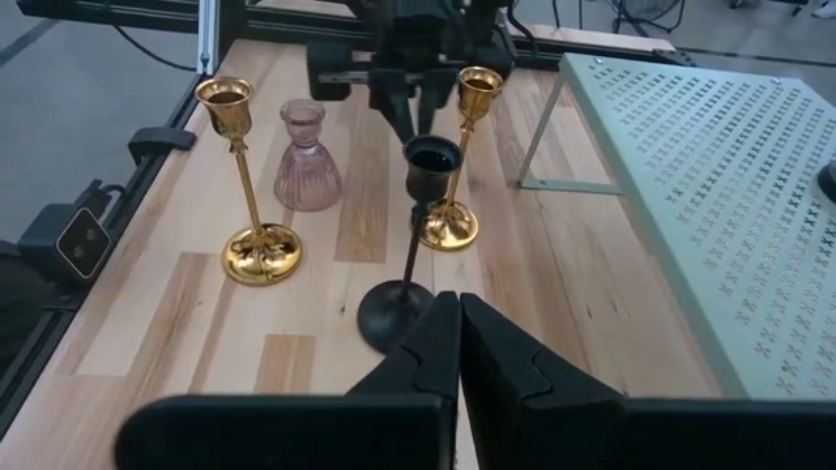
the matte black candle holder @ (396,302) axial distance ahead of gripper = 0.203 m
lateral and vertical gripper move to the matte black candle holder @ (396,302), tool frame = left by 0.029 m / down by 0.111 m
